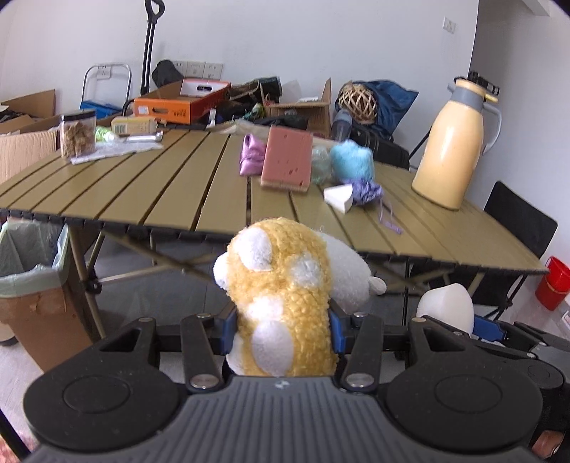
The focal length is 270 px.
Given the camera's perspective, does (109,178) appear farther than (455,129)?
No

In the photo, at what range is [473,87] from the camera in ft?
1.39

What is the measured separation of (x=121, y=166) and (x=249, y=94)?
0.80 metres

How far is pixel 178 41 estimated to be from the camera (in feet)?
3.10

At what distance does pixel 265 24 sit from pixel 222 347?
4.484 ft

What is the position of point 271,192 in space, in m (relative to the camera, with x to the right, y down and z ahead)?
(-0.018, -0.068, 0.395)

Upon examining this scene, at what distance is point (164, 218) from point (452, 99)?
25.54 inches

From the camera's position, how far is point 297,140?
15.91 inches

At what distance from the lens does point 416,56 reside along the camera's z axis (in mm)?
1078

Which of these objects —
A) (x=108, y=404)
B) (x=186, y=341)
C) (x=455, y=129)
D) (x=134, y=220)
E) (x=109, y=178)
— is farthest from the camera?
(x=455, y=129)

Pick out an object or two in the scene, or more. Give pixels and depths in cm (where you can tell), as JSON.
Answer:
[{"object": "blue fluffy ball", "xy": [351, 160], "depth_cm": 41.5}, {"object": "slatted table", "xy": [177, 192], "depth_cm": 33.8}, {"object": "pink sponge", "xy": [287, 160], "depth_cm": 39.0}, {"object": "jar", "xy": [76, 134], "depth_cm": 38.2}, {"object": "white wedge", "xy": [338, 198], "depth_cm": 37.9}, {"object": "lined trash bin", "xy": [31, 271]}]

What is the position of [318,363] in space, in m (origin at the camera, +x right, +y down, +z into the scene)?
(0.016, 0.057, 0.110)

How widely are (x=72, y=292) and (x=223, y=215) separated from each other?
15.70 inches

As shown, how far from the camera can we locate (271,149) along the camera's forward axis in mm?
390

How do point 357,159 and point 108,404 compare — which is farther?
point 357,159

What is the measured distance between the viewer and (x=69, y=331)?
42.2cm

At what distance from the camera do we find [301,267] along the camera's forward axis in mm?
127

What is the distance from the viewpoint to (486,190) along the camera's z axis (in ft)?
6.74
